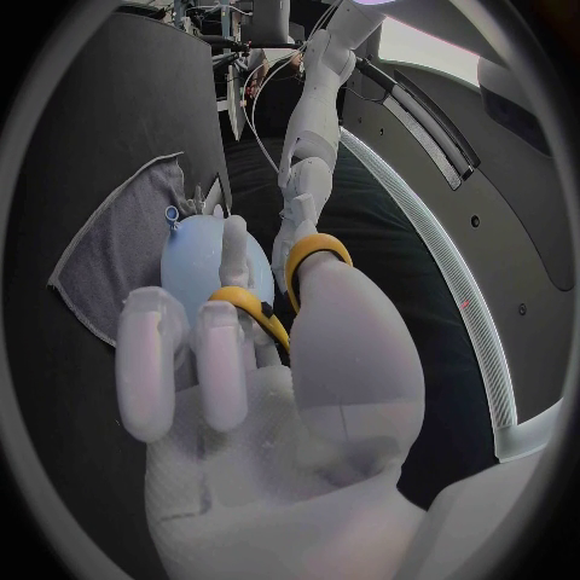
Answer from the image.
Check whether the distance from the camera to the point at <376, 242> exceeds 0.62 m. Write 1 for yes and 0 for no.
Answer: 1
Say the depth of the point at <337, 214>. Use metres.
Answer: Somewhere near 1.304 m.
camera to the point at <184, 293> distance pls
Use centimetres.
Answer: 15.9 cm or so.
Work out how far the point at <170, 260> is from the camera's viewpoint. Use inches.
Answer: That's 6.0 in.
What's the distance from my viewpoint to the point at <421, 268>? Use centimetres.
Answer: Estimated at 109.4 cm.
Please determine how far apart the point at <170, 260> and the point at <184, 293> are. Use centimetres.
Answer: It comes to 3.3 cm.
